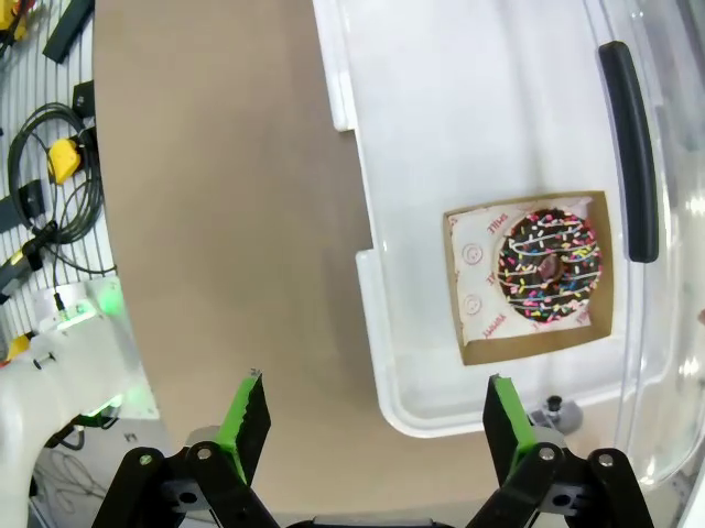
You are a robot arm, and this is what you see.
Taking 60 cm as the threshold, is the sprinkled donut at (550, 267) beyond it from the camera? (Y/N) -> N
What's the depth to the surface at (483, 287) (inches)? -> Estimated at 13.0 in.
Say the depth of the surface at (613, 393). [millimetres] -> 328 mm or so.
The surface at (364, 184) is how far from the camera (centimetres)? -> It's roughly 31.0 cm from the lens.
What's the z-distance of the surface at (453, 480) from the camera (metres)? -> 0.393 m from the camera.
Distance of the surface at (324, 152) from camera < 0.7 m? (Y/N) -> Y
